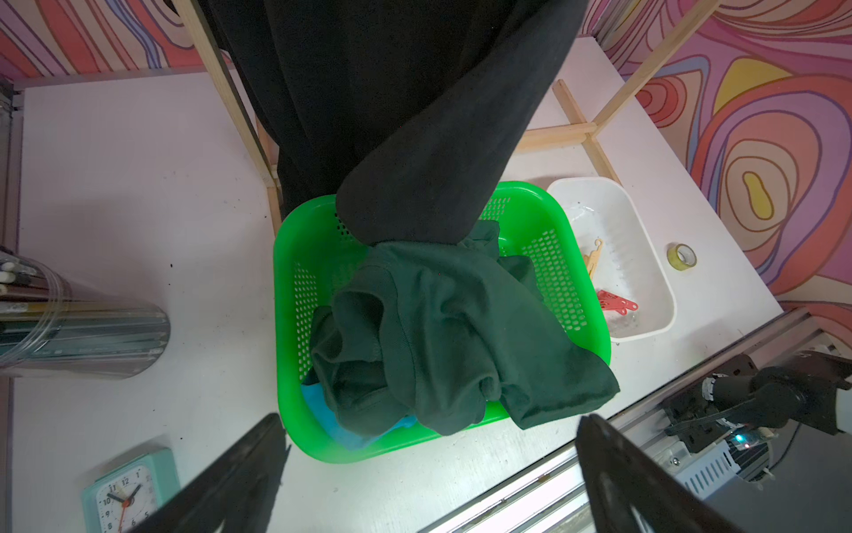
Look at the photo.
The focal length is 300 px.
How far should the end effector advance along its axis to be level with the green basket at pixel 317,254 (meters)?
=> 0.293 meters
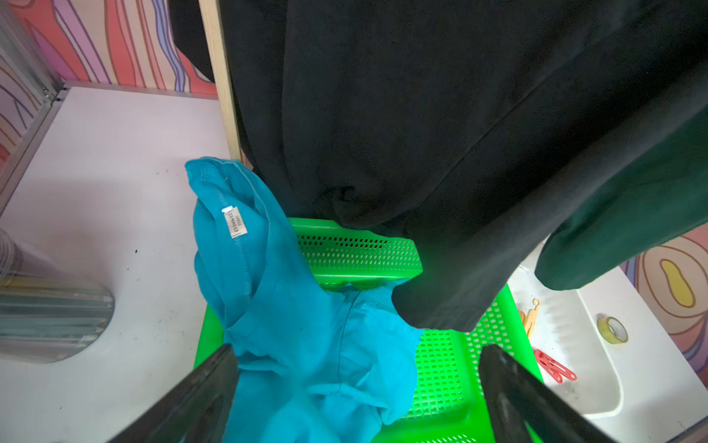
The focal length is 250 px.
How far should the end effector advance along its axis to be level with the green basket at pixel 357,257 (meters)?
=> 0.247 meters
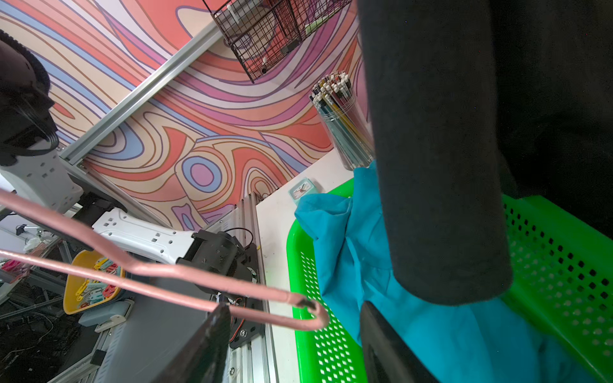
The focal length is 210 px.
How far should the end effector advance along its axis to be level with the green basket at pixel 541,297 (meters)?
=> 0.085 meters
